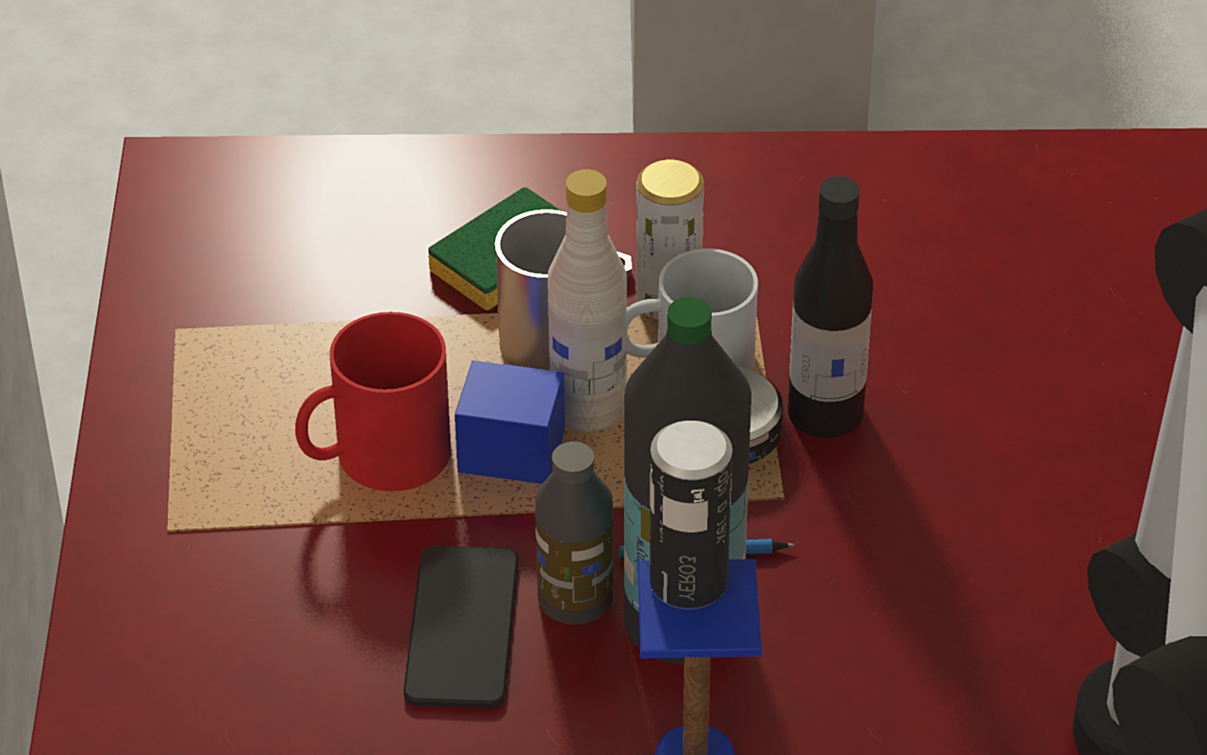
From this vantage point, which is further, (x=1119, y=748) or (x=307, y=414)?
(x=307, y=414)

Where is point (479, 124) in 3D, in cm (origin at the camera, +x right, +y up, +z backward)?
(-15.8, 32.3, -407.9)

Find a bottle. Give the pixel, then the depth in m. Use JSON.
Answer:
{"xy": [831, 320], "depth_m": 2.412}

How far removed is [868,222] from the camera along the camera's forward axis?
8.799 feet

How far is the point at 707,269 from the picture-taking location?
2.54m

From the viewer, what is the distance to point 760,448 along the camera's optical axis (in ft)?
8.09

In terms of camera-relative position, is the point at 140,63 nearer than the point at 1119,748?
No

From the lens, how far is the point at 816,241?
239.2 cm

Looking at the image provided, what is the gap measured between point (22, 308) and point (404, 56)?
1.35 m

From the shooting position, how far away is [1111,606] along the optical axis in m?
2.17

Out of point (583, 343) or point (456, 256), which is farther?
point (456, 256)

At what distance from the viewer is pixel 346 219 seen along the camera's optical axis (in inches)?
105.80

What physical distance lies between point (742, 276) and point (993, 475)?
25.3 cm

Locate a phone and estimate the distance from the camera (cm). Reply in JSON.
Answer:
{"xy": [461, 627], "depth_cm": 235.0}

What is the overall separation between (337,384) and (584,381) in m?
0.20

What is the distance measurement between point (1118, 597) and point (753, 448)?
0.40 metres

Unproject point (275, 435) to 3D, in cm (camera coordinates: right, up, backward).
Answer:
(-25.7, -4.5, -250.1)

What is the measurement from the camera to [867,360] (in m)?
2.47

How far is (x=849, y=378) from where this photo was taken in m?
2.46
